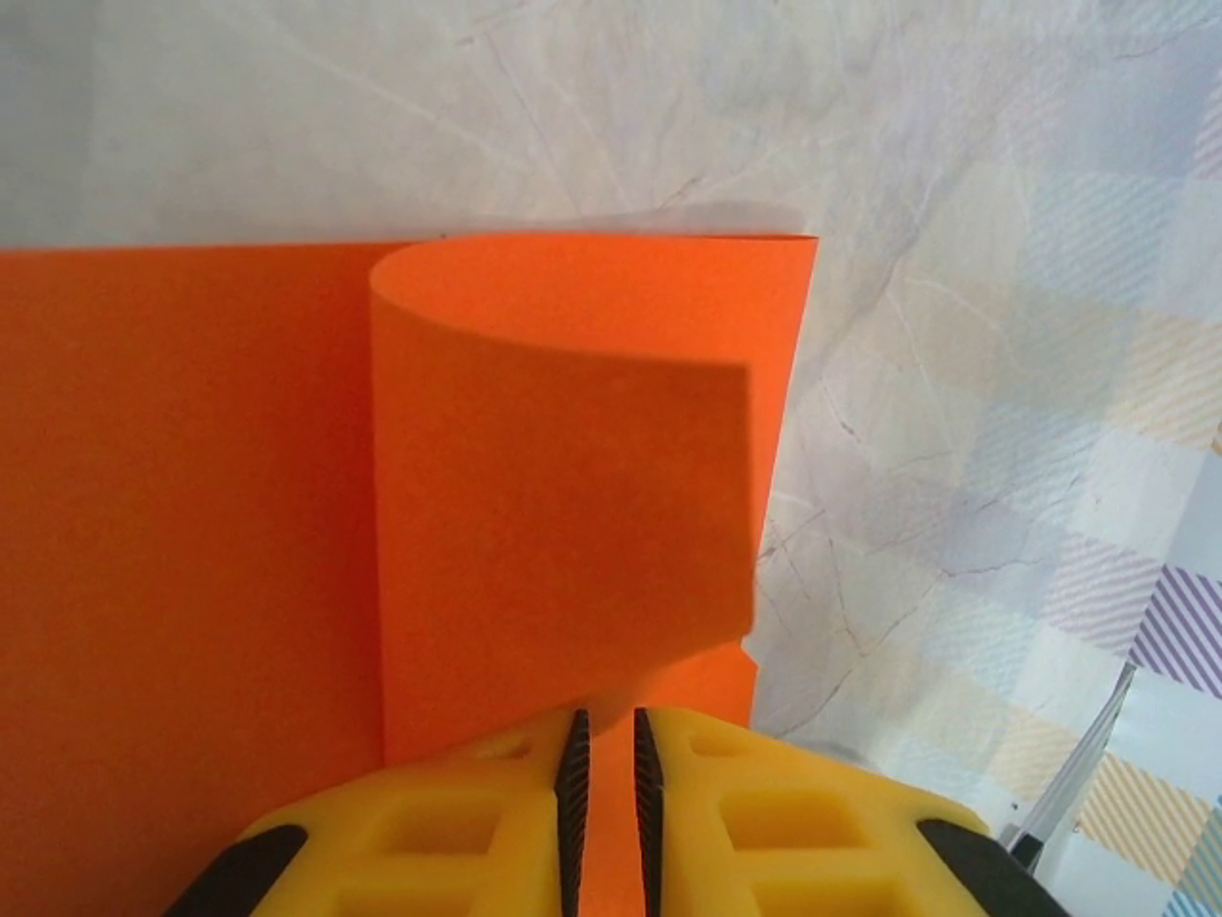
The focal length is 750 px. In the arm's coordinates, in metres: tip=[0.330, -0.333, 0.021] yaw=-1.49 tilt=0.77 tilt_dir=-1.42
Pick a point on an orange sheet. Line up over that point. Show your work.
Orange sheet: pixel (188, 545)
Going straight down, the gripper lands at: (605, 744)
Offset right in the image ≈ -0.039 m
Offset up in the image ≈ 0.043 m
Image right, in the arm's axes = (cos(yaw), sin(yaw)) = (cos(-1.49), sin(-1.49)) = (0.081, -0.997)
Image up, in the arm's axes = (-sin(yaw), cos(yaw)) = (0.997, 0.081)
Move = offset right × image right + offset up × image up = -0.039 × (0.081, -0.997) + 0.043 × (0.997, 0.081) = (0.040, 0.042) m
New position = tip + move = (0.330, -0.333) + (0.040, 0.042) = (0.370, -0.291) m
Length of the move = √(0.040² + 0.042²) = 0.058 m
Lined up before the move (within 0.02 m)? 0.058 ≥ 0.02, so no
